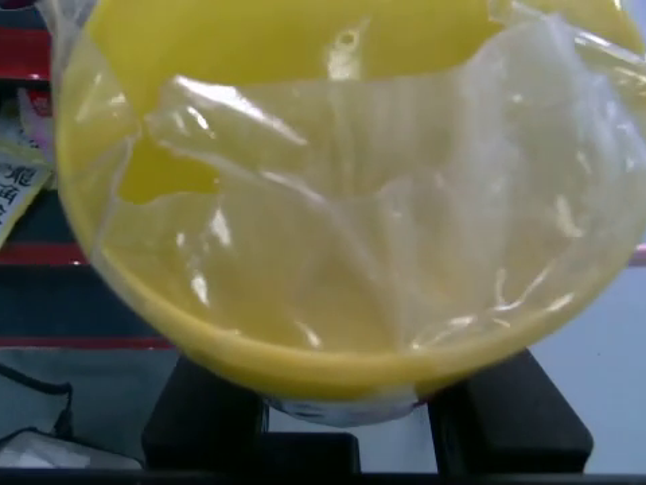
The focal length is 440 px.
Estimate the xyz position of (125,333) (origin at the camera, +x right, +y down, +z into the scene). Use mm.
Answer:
(-477, 220, 1036)

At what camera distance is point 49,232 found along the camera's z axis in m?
0.70

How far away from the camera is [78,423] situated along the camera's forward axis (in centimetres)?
104.2

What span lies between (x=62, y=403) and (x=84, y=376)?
7.5 cm

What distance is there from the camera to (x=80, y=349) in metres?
1.10

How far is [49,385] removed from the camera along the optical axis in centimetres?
104.8

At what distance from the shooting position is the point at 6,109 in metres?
0.77

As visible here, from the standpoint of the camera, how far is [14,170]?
28.00 inches

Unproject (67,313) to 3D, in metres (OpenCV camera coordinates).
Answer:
(-0.619, 0.172, 1.034)

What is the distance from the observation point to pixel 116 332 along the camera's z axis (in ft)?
3.41

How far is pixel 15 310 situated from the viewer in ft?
3.33

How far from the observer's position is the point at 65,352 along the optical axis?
1092mm

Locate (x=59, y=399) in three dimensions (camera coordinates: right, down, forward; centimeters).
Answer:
(-64.6, 38.5, 104.4)
